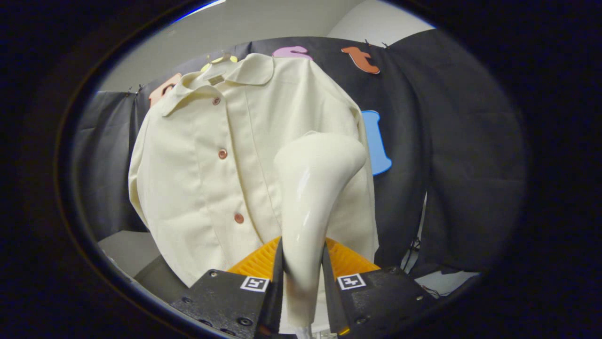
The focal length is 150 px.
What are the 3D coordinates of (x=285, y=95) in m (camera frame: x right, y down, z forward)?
(-0.026, -0.126, 0.183)

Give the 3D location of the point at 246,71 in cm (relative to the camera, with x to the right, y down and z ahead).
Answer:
(-8.9, -18.3, 17.1)

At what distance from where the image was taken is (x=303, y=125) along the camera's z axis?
0.579ft

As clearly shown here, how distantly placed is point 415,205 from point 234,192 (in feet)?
2.640

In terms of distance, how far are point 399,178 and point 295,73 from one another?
24.38 inches

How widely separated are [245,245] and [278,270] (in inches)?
3.95

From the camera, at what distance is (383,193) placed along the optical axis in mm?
600

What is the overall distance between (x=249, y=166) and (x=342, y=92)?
0.572 feet

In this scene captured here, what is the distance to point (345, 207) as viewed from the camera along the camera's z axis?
0.613 feet

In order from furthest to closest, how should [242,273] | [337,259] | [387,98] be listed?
[387,98], [337,259], [242,273]

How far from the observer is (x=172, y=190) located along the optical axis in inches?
5.99

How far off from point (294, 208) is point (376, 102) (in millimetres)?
699

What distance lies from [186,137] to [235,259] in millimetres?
199

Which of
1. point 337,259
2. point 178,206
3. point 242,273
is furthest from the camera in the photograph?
point 178,206

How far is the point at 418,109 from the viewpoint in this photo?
0.551 meters

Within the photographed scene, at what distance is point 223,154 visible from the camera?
16.5 cm

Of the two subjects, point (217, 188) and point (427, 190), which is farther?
point (427, 190)

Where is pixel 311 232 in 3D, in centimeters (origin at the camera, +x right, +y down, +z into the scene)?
(0.5, 4.9, 10.8)

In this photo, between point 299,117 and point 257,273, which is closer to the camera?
point 257,273

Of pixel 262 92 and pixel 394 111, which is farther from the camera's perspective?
pixel 394 111

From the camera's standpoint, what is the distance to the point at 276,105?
0.180m

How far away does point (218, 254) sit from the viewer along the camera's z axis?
15.6cm

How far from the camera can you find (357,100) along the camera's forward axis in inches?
22.40
